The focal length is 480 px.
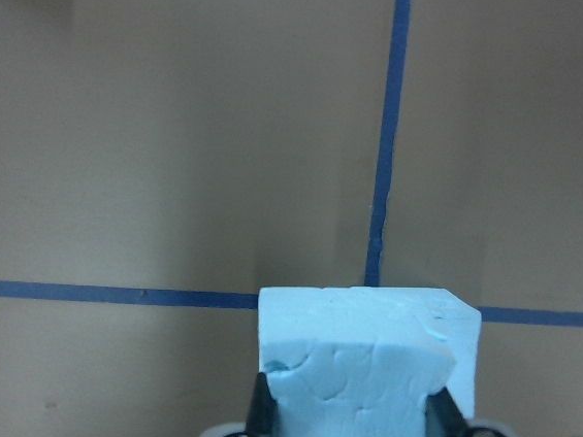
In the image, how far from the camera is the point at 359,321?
0.496ft

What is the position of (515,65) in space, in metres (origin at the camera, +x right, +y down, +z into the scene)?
(0.136, -0.093, 0.287)

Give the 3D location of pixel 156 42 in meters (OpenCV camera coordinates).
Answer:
(-0.078, -0.101, 0.280)

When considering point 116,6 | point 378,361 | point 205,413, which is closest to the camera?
point 378,361

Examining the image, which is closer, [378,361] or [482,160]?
[378,361]

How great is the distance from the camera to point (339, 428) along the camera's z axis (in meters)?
0.122

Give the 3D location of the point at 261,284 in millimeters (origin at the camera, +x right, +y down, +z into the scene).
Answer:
(-18, 41, 294)

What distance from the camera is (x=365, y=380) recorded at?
0.137 metres

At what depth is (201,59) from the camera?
282 mm

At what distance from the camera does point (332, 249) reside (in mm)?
294

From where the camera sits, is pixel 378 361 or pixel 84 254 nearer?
pixel 378 361

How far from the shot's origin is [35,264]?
0.948 ft

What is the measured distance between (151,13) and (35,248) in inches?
6.03

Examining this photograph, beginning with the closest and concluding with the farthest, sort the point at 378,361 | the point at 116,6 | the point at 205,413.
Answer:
the point at 378,361
the point at 116,6
the point at 205,413

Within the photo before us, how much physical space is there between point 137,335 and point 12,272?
0.082 m

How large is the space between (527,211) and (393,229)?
86 millimetres

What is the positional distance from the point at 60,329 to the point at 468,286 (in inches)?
9.96

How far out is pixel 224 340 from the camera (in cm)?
29.7

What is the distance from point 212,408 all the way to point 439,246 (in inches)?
6.88

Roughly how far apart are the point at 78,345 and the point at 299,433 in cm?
20.5

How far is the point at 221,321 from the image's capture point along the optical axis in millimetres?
296

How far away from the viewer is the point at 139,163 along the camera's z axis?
28.6 centimetres
